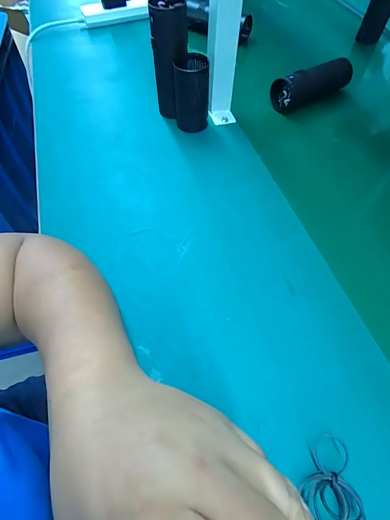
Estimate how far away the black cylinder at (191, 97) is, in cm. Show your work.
Edge pixels: (191, 52), (191, 133)
True size ≈ 13.3 cm
Apparent size = 133 − 52 = 81 px
Focal length ≈ 310 px
Distance = focal length × true size ÷ apparent size = 310 × 13.3 ÷ 81 = 50.9 cm
